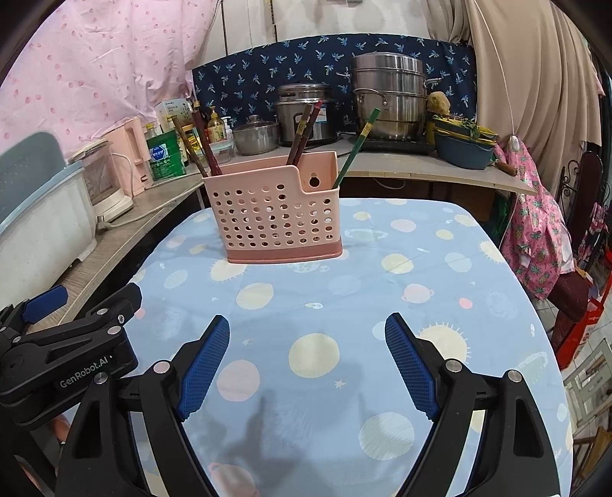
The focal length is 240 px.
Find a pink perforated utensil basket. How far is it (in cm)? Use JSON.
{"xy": [275, 211], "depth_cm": 31.3}
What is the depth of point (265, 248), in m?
0.351
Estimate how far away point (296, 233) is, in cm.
33.5
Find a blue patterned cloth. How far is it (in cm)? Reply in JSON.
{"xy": [309, 410], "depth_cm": 18.4}
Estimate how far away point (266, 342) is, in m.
0.249
